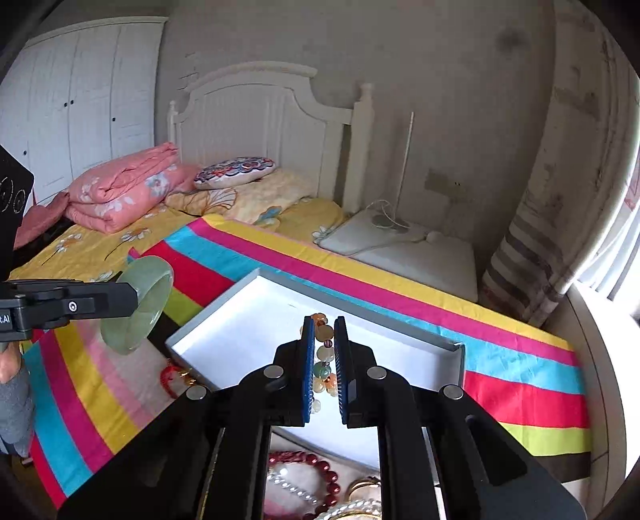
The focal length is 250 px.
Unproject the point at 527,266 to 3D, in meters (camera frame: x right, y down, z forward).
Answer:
(0.595, 0.004, 0.534)

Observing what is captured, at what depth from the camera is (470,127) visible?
2.326 feet

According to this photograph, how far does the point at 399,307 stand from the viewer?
0.34 meters

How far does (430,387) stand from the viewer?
228mm

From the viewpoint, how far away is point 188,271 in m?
0.36

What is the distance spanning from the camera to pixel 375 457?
166 millimetres

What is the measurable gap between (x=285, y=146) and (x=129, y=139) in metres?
1.61

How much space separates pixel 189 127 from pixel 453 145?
5.262ft

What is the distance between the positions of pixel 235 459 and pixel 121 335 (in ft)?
0.42

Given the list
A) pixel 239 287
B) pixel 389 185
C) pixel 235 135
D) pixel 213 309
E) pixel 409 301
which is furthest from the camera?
pixel 235 135

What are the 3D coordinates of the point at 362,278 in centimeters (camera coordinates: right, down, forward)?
(6.4, 2.1, 39.3)

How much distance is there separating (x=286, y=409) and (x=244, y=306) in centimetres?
26.3

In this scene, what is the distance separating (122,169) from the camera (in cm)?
76.2

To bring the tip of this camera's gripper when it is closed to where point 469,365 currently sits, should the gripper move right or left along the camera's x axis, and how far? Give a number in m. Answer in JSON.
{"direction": "right", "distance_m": 0.187}

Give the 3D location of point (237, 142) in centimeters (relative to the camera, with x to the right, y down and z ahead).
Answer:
(-47.6, -68.9, 120.9)

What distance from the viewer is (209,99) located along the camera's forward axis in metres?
1.15

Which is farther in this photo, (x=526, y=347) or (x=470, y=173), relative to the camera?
(x=470, y=173)

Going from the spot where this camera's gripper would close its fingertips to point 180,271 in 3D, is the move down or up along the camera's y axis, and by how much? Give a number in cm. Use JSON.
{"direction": "up", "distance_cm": 2.5}

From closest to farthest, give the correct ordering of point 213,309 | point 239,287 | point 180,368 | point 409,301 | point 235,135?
point 180,368 → point 213,309 → point 239,287 → point 409,301 → point 235,135

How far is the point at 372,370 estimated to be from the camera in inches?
3.04

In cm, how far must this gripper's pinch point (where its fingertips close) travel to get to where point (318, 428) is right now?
12.7

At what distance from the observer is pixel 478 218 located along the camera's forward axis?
857 millimetres

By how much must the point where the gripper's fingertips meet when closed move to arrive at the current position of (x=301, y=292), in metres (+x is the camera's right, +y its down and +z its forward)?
(-0.029, -0.001, 0.193)

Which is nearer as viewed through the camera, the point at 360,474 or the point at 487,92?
the point at 360,474

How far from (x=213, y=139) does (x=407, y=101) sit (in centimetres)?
114.1

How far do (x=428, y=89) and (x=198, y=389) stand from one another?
42.06 inches
